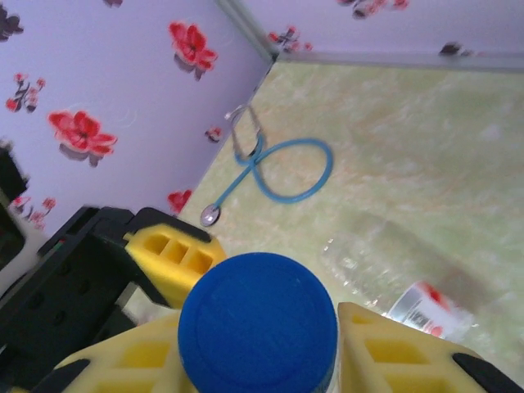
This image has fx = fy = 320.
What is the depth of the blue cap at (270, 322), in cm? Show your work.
Real span ≈ 3.3 cm
Opposite edges: (179, 322), (336, 322)
Span in the image = 336 − 179 = 157 px
Depth = focal length × real span / span in the image = 320 × 3.3 / 157 = 6.7 cm
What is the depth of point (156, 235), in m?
0.152
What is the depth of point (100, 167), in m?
0.617
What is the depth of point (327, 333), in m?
0.065
